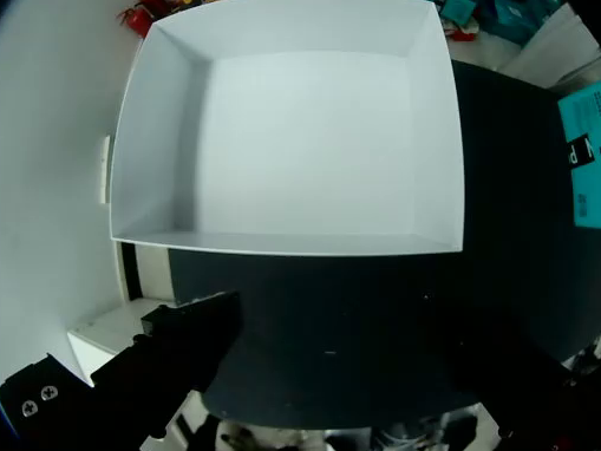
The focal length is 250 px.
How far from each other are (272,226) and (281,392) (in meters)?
0.301

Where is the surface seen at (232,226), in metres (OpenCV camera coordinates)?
(-0.102, 0.002, 0.363)

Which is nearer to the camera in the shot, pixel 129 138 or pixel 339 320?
pixel 129 138

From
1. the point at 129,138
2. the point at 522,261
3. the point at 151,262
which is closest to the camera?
the point at 129,138

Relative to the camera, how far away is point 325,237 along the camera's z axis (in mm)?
322

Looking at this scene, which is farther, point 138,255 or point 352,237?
point 138,255

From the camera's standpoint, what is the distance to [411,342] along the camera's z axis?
34.4cm

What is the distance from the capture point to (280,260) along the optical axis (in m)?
0.359

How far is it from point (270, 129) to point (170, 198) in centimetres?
19.4

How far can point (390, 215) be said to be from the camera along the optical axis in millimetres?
334

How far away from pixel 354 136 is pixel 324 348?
326 millimetres

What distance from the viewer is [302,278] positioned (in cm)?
35.7

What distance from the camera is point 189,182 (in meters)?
0.368

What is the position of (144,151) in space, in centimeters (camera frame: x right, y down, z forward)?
(-22.3, -9.8, 29.2)

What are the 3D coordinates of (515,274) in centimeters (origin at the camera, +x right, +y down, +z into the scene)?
(37.1, 9.5, 31.2)

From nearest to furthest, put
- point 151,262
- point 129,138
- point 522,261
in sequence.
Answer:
point 129,138, point 522,261, point 151,262

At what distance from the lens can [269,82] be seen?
34.0cm

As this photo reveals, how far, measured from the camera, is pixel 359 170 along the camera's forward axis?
13.17 inches

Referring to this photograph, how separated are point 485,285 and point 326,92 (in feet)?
1.319

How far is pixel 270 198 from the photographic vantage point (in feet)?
1.158

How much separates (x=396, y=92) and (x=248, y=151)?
0.786ft

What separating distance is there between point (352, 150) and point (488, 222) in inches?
9.75
